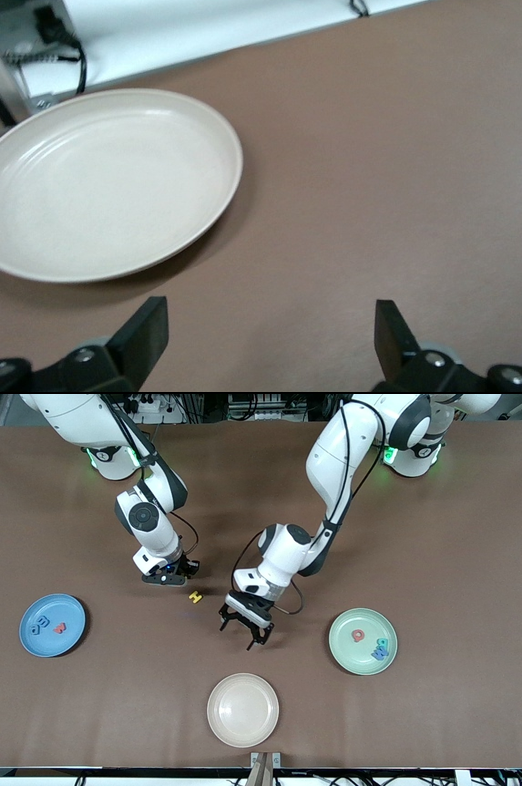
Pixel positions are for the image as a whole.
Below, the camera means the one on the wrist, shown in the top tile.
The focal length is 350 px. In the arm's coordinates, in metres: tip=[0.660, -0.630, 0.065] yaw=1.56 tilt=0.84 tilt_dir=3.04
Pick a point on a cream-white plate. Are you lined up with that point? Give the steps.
Cream-white plate: pixel (100, 184)
Going straight down, the gripper lands at: (268, 362)
Offset right in the image ≈ -0.144 m
Offset up in the image ≈ 0.133 m
Image right, in the arm's axes = (cos(yaw), sin(yaw)) = (cos(1.56), sin(1.56)) = (0.011, 1.000)
Image up, in the arm's axes = (-sin(yaw), cos(yaw)) = (-1.000, 0.011)
Move = offset right × image right + offset up × image up = -0.144 × (0.011, 1.000) + 0.133 × (-1.000, 0.011) = (-0.135, -0.143) m
Goal = tip + move = (0.660, -0.630) + (-0.135, -0.143) = (0.525, -0.773) m
Distance to move = √((-0.135)² + (-0.143)²) = 0.197 m
Lined up (within 0.02 m)? 0.197 ≥ 0.02, so no
